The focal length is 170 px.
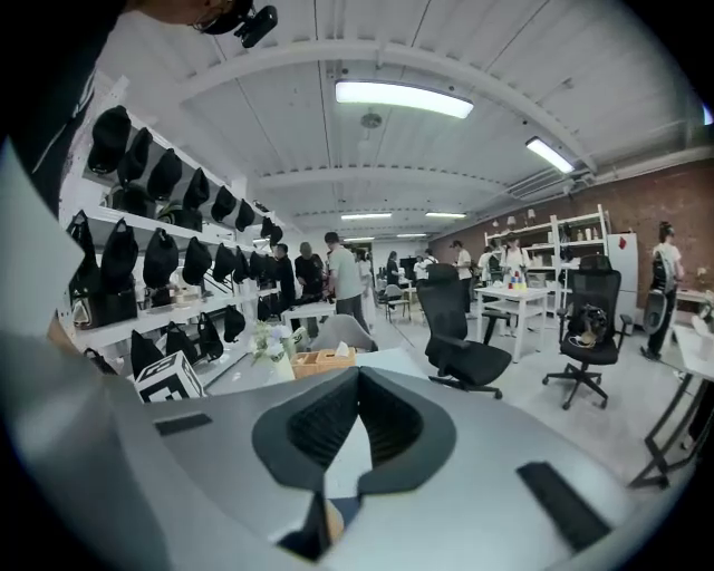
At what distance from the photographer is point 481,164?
228.0cm

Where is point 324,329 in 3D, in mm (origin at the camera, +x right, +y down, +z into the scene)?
(-300, 367, 1340)

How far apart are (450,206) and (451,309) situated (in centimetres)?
425.2

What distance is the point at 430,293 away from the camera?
1.31m

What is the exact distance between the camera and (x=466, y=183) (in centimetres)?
277.3

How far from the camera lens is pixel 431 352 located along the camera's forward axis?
48.54 inches

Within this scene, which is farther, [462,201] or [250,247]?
[462,201]

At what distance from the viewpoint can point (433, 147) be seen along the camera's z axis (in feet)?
6.64

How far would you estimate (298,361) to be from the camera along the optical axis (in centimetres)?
74.6

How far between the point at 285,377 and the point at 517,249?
3.01m

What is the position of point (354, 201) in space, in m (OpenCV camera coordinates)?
(-0.160, -2.055, 3.903)

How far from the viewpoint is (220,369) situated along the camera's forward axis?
820 millimetres

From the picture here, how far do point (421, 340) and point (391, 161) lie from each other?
3.00 meters

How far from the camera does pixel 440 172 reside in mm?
2685

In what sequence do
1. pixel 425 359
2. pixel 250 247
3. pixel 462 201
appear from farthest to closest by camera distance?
pixel 462 201 → pixel 425 359 → pixel 250 247

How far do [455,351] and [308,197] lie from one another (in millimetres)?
3941

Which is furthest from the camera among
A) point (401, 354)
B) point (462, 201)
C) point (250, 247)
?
point (462, 201)

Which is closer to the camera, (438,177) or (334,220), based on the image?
(438,177)

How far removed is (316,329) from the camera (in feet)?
9.07

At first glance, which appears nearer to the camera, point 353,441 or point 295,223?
point 353,441

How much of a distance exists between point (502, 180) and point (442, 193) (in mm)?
1428

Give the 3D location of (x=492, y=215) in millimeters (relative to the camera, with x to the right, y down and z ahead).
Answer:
(3840, -2014, 3990)

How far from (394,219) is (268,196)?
350.6cm
